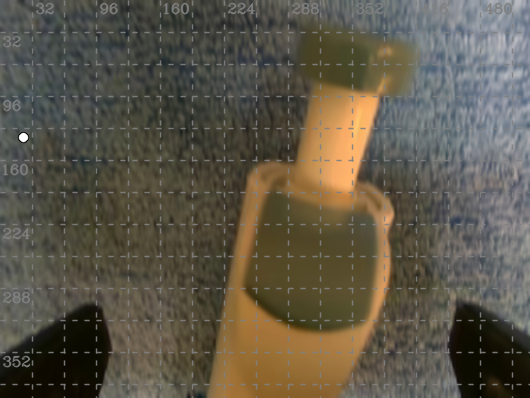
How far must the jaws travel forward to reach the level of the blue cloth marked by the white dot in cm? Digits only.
2.5
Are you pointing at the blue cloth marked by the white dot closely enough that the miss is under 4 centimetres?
No.
